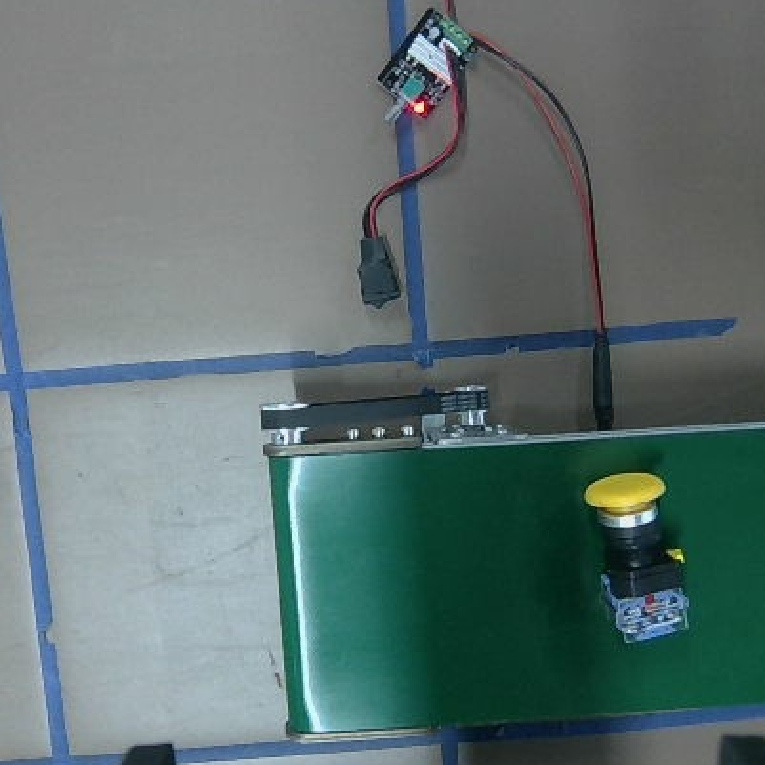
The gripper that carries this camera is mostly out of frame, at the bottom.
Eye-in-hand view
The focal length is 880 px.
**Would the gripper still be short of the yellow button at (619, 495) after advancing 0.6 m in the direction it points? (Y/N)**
N

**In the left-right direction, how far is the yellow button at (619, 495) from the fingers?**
Best guess: 0.110 m to the right.

